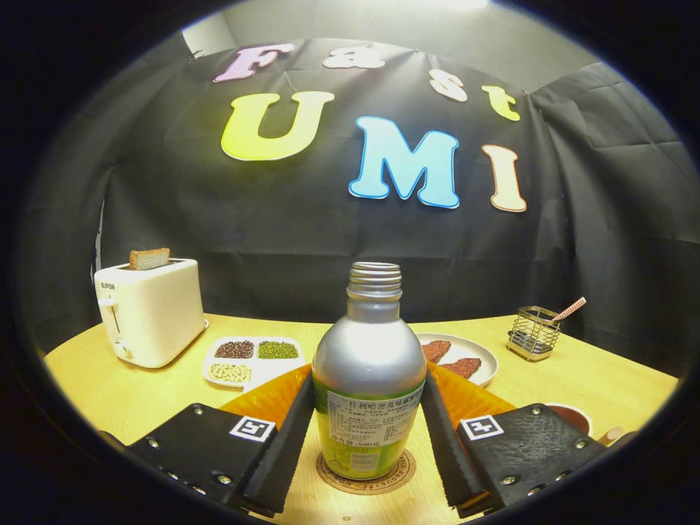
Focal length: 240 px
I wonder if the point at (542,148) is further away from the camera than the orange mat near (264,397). Yes.
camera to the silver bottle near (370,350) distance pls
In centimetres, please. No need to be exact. 10 centimeters.
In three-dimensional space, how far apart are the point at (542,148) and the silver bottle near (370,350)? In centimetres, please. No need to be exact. 113 centimeters.
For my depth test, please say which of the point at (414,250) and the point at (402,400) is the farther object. The point at (414,250).
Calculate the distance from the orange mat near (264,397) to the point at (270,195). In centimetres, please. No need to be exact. 52 centimeters.
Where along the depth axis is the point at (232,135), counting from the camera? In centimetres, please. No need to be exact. 49 centimeters.
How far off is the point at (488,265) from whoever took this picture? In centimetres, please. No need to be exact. 63 centimeters.
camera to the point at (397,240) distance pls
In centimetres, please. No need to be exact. 58 centimeters.
